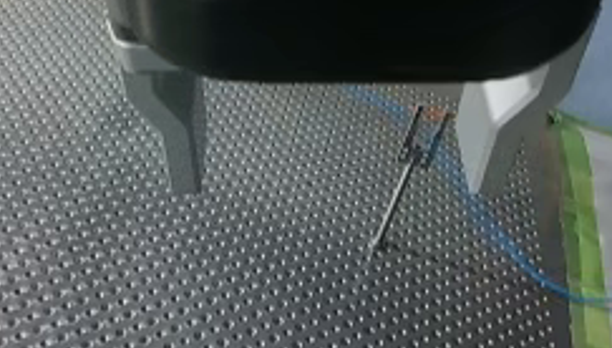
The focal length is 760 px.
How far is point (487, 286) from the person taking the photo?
76.7 centimetres

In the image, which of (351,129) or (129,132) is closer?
(129,132)

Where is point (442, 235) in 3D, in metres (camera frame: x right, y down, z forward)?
(0.142, 0.064, 0.811)

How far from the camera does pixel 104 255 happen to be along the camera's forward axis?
2.195 ft

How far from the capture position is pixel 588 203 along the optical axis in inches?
36.56

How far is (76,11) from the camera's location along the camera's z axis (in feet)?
3.215

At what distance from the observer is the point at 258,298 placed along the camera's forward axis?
0.675m

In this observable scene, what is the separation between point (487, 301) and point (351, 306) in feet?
0.467

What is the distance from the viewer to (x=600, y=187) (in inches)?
38.13

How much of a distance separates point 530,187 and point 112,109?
0.496 m

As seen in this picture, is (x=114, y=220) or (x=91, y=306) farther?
(x=114, y=220)

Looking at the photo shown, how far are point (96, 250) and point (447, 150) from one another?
0.460m

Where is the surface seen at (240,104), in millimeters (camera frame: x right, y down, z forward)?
(-78, -83, 907)

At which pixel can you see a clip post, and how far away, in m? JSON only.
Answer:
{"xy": [396, 195], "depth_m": 0.736}

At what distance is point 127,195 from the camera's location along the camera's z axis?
736mm

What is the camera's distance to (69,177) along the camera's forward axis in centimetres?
73.4

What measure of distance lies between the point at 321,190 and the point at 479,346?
229 millimetres

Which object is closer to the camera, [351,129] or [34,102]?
[34,102]
